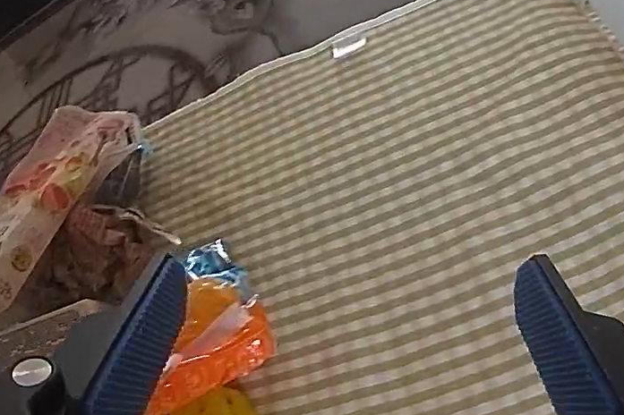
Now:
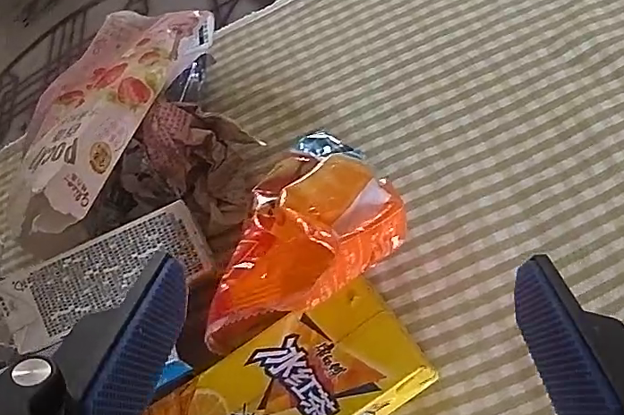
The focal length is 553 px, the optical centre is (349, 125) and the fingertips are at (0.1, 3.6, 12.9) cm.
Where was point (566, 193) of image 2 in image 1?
[436, 326]
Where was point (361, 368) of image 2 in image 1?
out of view
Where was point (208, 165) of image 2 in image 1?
[123, 262]
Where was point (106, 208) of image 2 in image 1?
[48, 288]
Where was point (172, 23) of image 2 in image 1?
[101, 126]
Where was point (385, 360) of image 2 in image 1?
out of view
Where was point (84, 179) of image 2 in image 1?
[7, 277]
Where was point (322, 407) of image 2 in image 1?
out of view
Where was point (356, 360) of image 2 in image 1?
out of view
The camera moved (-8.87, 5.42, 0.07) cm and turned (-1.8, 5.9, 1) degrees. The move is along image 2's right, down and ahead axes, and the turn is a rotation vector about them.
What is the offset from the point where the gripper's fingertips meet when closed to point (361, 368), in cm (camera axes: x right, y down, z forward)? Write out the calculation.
In image 1: out of view, so can't triangulate
Depth by eye ≈ 20.0 cm
Right of the camera ≈ 0.4 cm
Down from the camera ≈ 9.5 cm
Offset = (right, down, depth) − fingertips = (0.4, 9.5, 20.0) − (0.1, 3.6, 12.9) = (0.3, 5.9, 7.1) cm
Between the fingers? no
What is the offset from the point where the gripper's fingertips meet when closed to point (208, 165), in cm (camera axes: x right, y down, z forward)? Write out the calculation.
In image 1: (123, 262)
Lens distortion: too large to triangulate
Depth by eye ≈ 29.2 cm
Right of the camera ≈ -7.7 cm
Down from the camera ≈ 2.2 cm
Offset = (right, down, depth) − fingertips = (-7.7, 2.2, 29.2) − (0.1, 3.6, 12.9) = (-7.8, -1.4, 16.3) cm
Between the fingers? no
